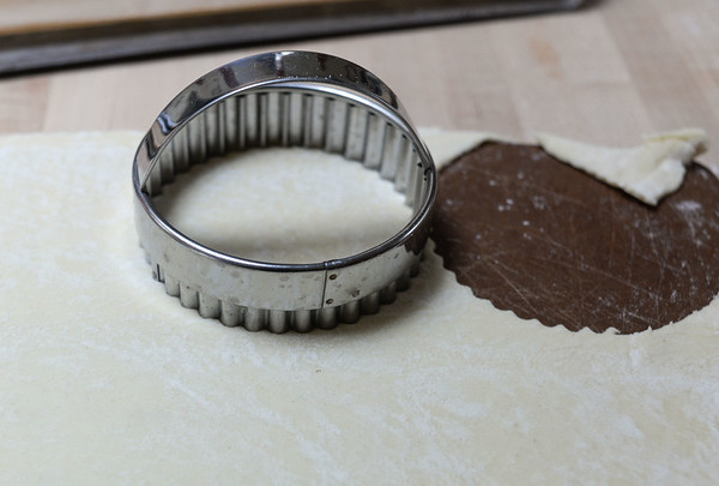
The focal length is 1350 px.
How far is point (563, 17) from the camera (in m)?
0.528
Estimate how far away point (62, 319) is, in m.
0.384
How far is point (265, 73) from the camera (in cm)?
38.3
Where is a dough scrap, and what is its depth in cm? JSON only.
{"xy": [634, 162], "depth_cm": 44.2}
